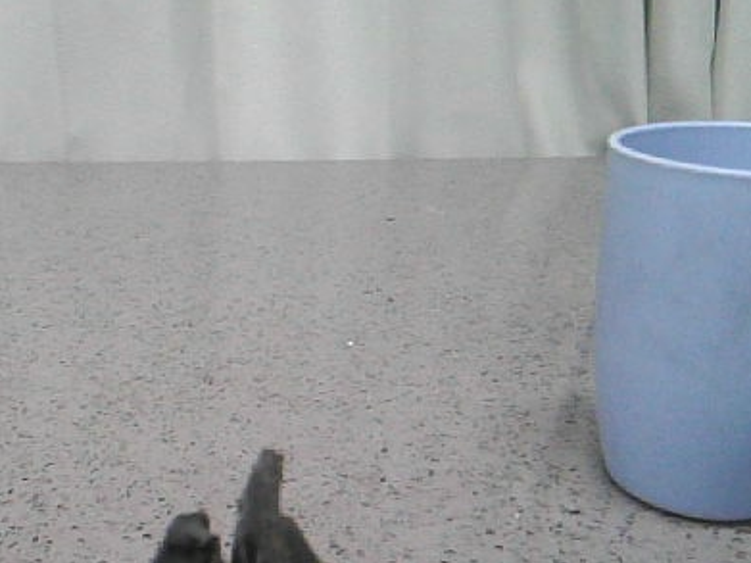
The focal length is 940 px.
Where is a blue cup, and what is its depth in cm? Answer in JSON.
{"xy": [723, 318], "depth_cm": 24.7}
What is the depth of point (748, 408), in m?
0.257
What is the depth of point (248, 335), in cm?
42.3
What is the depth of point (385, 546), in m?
0.271
